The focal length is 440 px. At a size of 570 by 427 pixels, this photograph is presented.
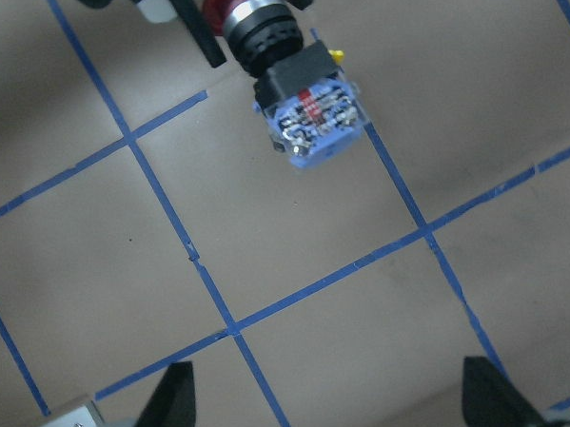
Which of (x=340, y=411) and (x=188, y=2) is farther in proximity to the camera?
(x=340, y=411)

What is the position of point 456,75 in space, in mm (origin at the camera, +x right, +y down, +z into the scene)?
(183, -148, 468)

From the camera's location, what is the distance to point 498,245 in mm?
474

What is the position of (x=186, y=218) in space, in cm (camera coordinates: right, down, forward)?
(-11.1, 0.5, 50.4)

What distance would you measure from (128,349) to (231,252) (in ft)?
0.547

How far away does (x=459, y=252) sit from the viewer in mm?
478

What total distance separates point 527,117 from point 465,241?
14.6cm

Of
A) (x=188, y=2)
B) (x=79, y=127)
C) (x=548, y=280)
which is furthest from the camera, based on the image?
(x=79, y=127)

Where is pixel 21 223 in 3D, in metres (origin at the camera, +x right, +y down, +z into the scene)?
(-0.308, 0.012, 0.521)

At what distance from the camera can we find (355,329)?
49.2 cm

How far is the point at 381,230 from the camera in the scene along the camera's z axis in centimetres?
48.4

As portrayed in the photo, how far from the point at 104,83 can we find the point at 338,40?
0.267 m

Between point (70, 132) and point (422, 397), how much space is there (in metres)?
0.497

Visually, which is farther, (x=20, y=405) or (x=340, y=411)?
(x=20, y=405)

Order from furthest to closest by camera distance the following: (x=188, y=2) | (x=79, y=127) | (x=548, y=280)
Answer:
(x=79, y=127) > (x=548, y=280) > (x=188, y=2)

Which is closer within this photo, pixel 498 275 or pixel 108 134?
pixel 498 275

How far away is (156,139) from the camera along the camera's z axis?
1.647 feet

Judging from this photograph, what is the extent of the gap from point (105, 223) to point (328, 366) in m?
0.302

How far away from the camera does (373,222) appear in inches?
19.07

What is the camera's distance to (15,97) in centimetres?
51.5

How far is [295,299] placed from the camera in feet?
1.630

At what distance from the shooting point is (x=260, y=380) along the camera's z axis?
0.505 m

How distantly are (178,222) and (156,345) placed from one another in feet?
0.478
